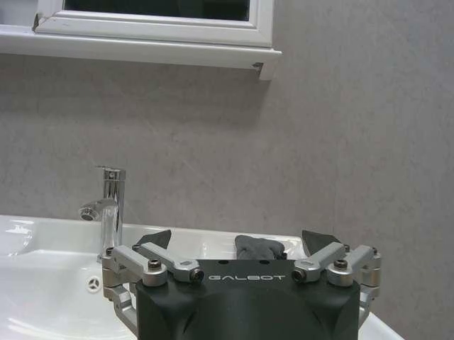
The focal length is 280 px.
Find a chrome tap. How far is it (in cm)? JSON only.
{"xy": [111, 219], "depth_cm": 56.1}
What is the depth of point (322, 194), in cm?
64.7
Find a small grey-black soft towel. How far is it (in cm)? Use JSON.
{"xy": [251, 248], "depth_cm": 54.7}
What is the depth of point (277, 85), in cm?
65.8
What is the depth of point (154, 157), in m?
0.653
